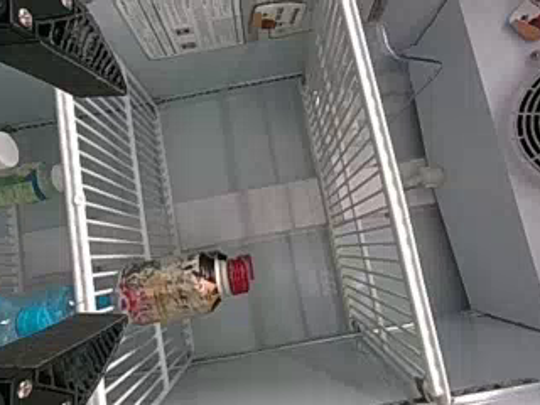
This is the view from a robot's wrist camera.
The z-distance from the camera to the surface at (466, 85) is 51.4 cm.
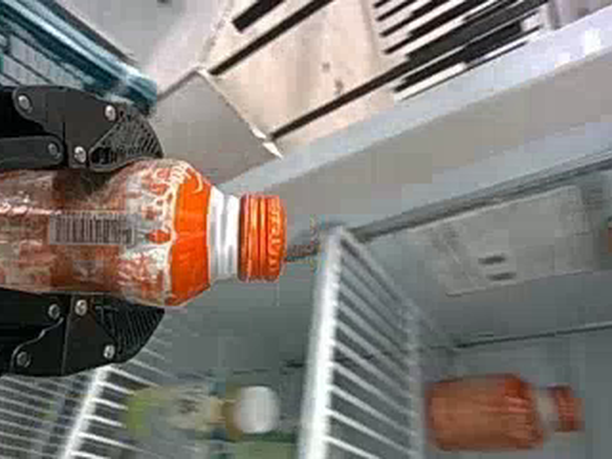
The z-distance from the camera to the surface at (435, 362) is 53.5 cm.
